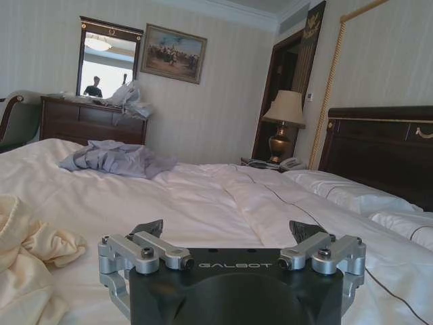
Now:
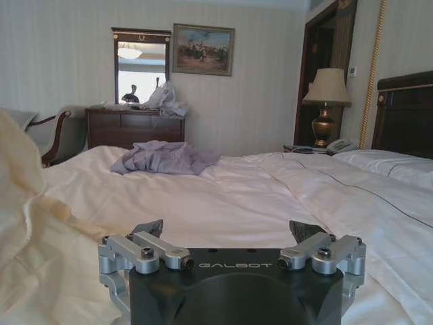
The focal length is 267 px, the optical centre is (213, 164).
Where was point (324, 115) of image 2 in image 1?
[280, 133]
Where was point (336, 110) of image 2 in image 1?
[292, 130]
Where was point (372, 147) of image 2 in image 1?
[319, 168]
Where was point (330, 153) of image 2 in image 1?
[282, 170]
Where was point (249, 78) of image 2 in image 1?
[216, 89]
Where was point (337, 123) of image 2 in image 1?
[291, 142]
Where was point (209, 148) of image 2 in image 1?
[169, 152]
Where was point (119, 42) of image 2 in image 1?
[87, 33]
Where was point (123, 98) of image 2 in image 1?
[85, 90]
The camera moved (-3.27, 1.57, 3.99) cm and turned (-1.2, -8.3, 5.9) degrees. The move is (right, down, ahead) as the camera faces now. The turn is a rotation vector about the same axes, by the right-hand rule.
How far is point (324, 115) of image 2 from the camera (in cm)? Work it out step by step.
Match in image 1: (280, 133)
Lens distortion: small
Without the rotation = (280, 133) rotated by (1.2, 8.3, -5.9) degrees = (319, 117)
Disparity in x = 319 − 324 = -5 px, too small to triangulate
Estimated depth ≈ 247.7 cm
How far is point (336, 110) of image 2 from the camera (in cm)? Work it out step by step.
Match in image 1: (292, 130)
Lens distortion: small
Without the rotation = (292, 130) rotated by (1.2, 8.3, -5.9) degrees = (332, 112)
Disparity in x = 332 − 336 = -4 px, too small to triangulate
Estimated depth ≈ 257.1 cm
